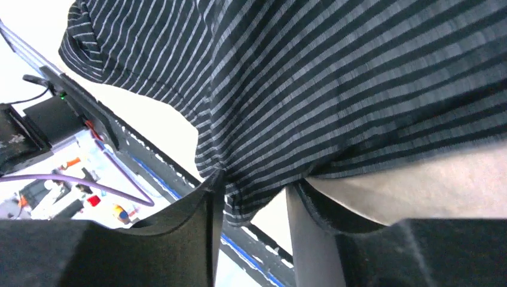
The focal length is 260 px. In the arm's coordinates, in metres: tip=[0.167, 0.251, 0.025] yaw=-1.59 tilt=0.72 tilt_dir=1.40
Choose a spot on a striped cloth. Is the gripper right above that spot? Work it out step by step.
Striped cloth: pixel (326, 89)
Spot straight below the gripper: (255, 174)
Gap right in the picture ≈ 0.030 m
Gap up in the picture ≈ 0.067 m
Picture right, in the arm's axes = (cos(yaw), sin(yaw)) = (cos(-1.59), sin(-1.59)) = (-0.019, -1.000)
Picture up, in the arm's axes = (-sin(yaw), cos(yaw)) = (1.000, -0.019)
Move = gap right × picture right + gap up × picture up = 0.030 × (-0.019, -1.000) + 0.067 × (1.000, -0.019) = (0.066, -0.031) m
Goal = tip + move = (0.167, 0.251) + (0.066, -0.031) = (0.233, 0.220) m
Distance to move = √(0.066² + (-0.031)²) = 0.073 m
Lined up (within 0.02 m)? 0.073 ≥ 0.02, so no
